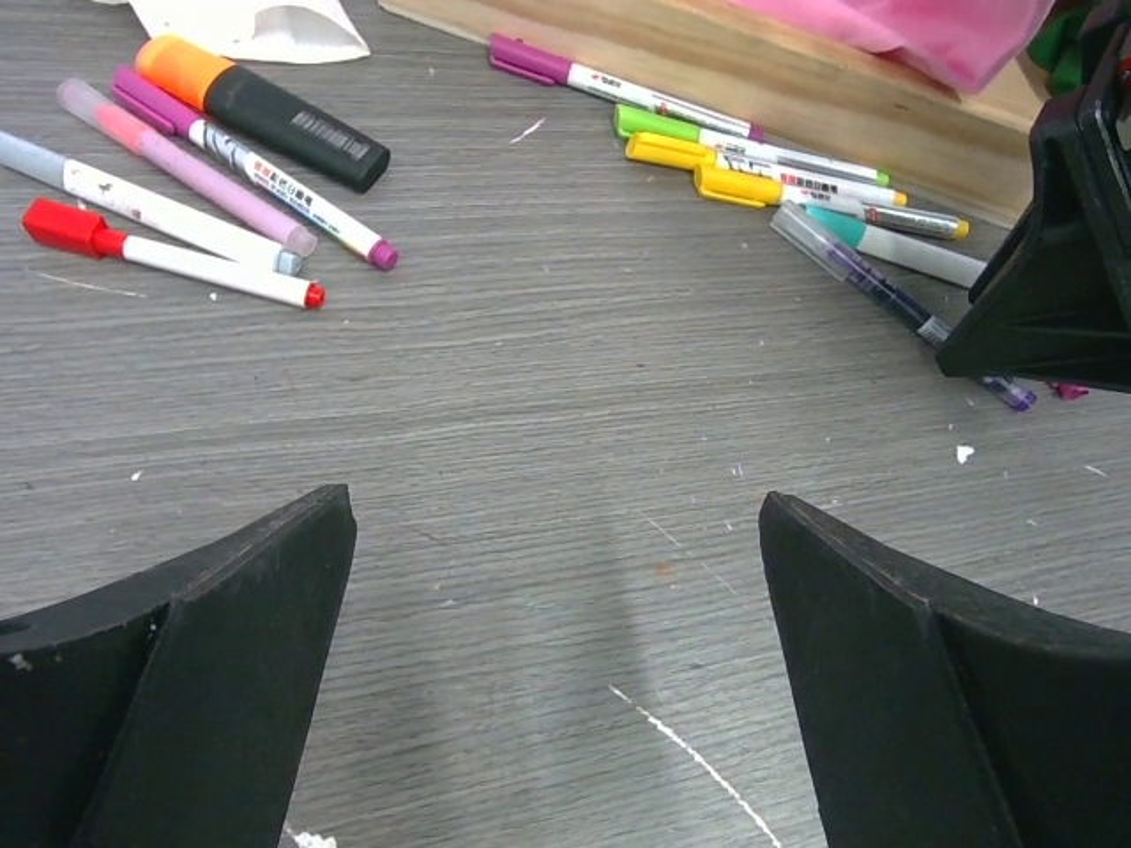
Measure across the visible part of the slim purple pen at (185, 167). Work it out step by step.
True size ≈ 12.1 cm
Opposite edges: (61, 87), (311, 250)
Size in the image = √((311 - 61)² + (250 - 87)²) = 298 px
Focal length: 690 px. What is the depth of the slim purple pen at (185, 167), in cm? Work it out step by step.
Distance from the camera = focal length × true size / size in the image = 690 × 12.1 / 298 = 28.0 cm
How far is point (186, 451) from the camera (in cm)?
23.0
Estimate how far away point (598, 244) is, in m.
0.302
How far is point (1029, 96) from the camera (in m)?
0.402
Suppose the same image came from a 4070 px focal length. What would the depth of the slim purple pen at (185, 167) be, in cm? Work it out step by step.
Distance from the camera = focal length × true size / size in the image = 4070 × 12.1 / 298 = 165.3 cm
